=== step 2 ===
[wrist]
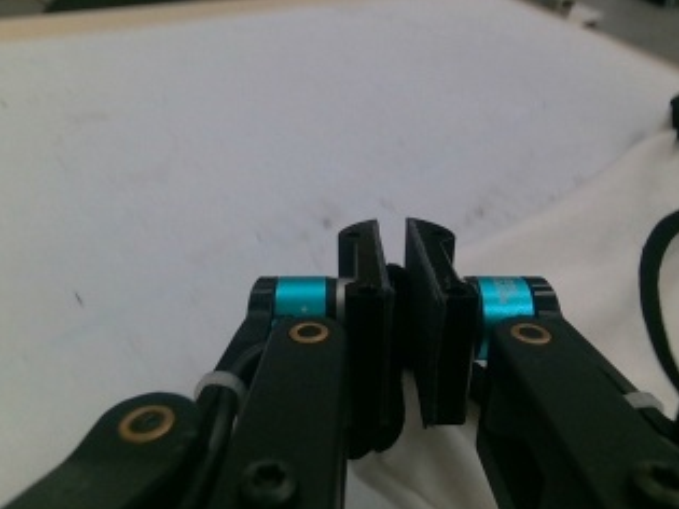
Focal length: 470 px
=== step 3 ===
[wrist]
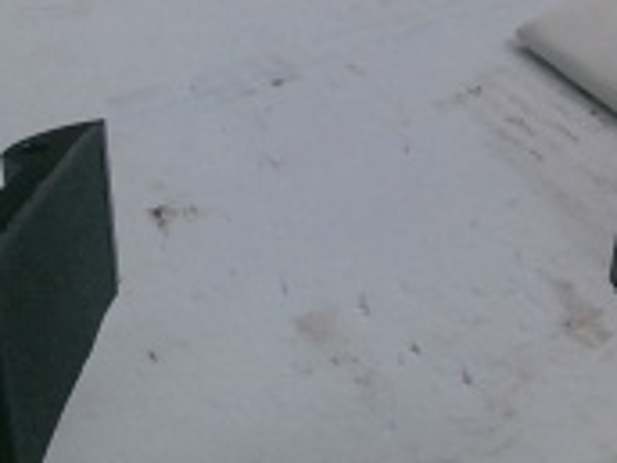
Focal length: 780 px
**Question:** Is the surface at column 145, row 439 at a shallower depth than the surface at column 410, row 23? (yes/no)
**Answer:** Yes

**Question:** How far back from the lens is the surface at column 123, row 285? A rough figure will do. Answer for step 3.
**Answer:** Estimated at 19cm.

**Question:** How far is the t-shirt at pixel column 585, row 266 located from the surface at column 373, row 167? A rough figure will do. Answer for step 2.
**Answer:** roughly 11cm

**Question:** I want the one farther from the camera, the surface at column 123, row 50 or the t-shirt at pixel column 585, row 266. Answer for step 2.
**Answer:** Probably the surface at column 123, row 50.

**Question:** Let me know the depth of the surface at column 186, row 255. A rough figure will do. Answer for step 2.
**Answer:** 17cm, roughly.

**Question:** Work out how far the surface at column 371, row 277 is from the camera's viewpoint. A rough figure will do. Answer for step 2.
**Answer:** Depth: 9cm.

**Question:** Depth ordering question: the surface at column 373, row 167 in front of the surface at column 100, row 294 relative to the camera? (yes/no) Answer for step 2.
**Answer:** No

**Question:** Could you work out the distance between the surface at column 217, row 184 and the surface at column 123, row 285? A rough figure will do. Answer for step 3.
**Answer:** Best guess: 4cm.

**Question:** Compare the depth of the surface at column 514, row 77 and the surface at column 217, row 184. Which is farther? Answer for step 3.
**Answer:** The surface at column 514, row 77 lies farther out.

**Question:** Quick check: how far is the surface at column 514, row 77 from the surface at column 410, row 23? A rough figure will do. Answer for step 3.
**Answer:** About 5cm apart.

